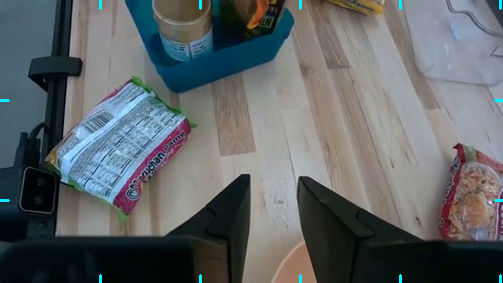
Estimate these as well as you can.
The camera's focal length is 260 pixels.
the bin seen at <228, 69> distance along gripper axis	10in
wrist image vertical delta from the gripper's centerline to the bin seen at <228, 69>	1in up
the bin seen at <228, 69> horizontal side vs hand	Left
